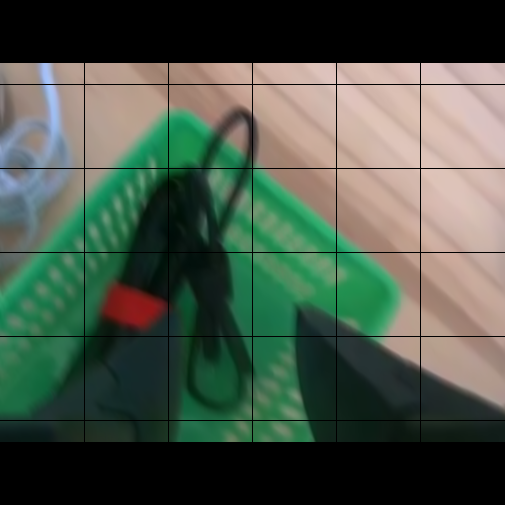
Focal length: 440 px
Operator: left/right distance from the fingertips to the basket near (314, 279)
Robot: Just about 1.5 inches right.
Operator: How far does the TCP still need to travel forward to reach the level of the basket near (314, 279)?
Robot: About 2.9 inches along the axis.
